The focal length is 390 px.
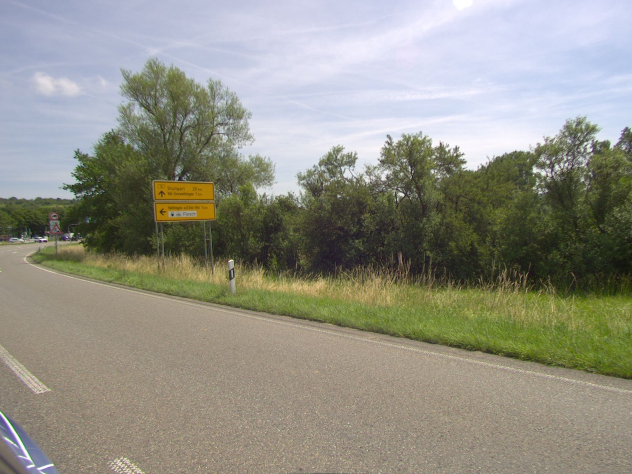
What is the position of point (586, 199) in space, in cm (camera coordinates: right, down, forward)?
(1009, -137, 1441)

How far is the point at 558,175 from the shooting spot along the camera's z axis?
623 inches

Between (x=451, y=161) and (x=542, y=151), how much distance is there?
465cm

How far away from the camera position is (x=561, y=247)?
14.5 m

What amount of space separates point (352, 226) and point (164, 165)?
58.2ft

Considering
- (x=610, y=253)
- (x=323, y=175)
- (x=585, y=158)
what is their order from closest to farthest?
(x=610, y=253) → (x=585, y=158) → (x=323, y=175)

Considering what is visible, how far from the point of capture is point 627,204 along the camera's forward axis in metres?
13.6

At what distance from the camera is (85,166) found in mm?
39997

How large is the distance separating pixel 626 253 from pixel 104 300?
54.1ft

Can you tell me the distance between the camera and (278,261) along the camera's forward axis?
23.4 meters

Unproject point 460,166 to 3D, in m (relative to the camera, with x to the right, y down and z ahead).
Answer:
(7.17, -3.38, 19.39)

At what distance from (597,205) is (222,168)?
1041 inches

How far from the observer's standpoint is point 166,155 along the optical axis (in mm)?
29656

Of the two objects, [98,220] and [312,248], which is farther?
[98,220]

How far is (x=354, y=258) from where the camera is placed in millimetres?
18222

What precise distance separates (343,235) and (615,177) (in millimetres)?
10801

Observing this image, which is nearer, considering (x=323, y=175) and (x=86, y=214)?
(x=323, y=175)

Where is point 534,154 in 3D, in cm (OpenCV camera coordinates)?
(880, -323, 1565)

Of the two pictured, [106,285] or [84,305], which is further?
[106,285]

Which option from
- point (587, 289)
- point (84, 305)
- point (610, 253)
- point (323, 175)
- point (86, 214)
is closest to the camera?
point (84, 305)

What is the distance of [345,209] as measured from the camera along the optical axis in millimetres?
17644

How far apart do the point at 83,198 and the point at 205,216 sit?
35371 mm

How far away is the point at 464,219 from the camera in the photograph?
645 inches
